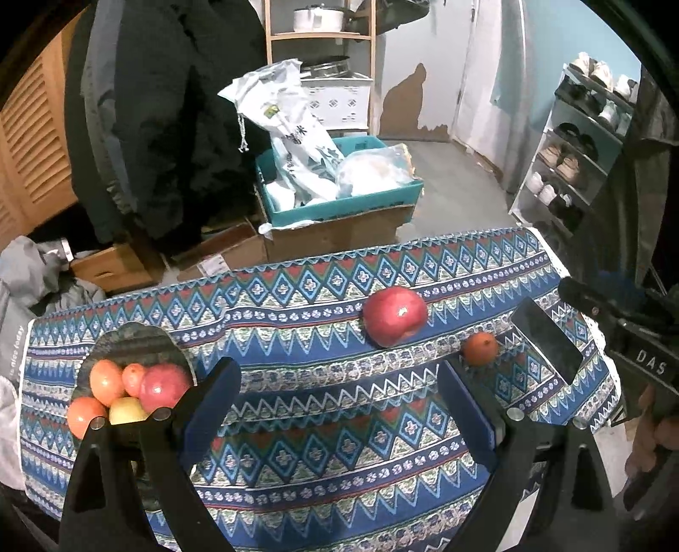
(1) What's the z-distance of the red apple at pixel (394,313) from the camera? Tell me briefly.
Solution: Looks like 10.5in.
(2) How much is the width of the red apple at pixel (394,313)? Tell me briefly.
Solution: 2.8in or so.
